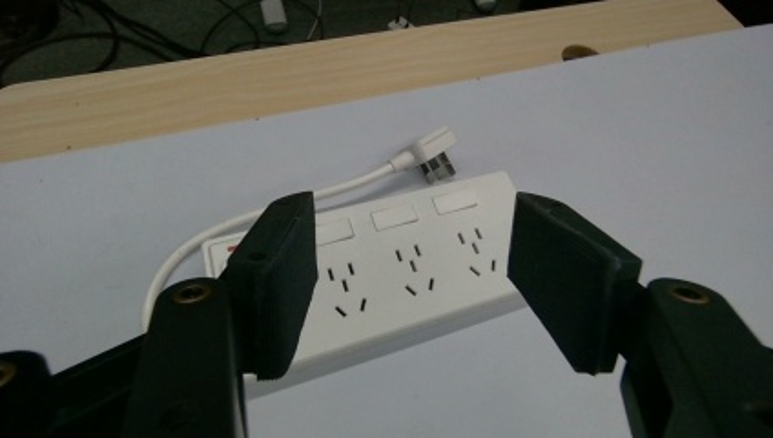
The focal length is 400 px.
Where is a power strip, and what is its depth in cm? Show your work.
Position in the image: (414, 247)
Endpoints: (354, 206), (399, 347)
Apparent span = √((399 − 354)² + (347 − 206)²) = 148 px
True span ≈ 9.3 cm
Depth = focal length × true span / apparent span = 400 × 9.3 / 148 = 25.1 cm
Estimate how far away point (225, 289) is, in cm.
7.2
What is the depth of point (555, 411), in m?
0.242
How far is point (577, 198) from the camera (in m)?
0.314
